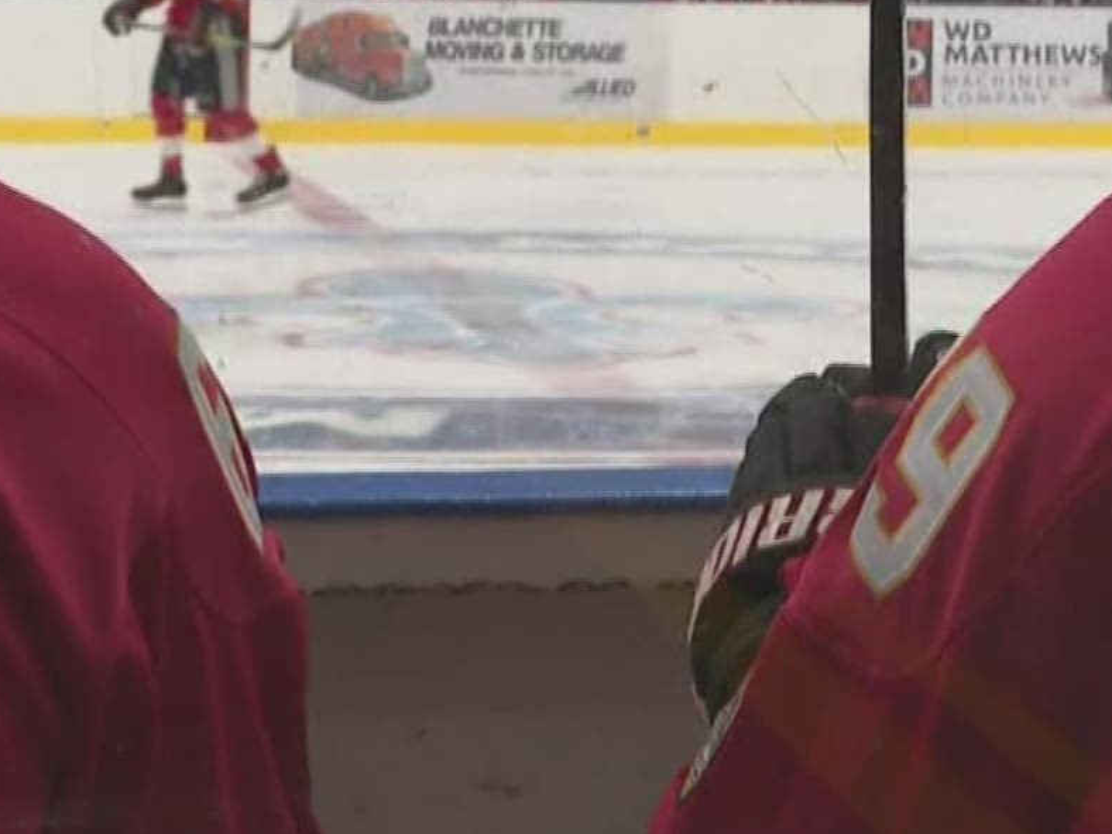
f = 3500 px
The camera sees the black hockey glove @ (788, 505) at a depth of 182 centimeters.
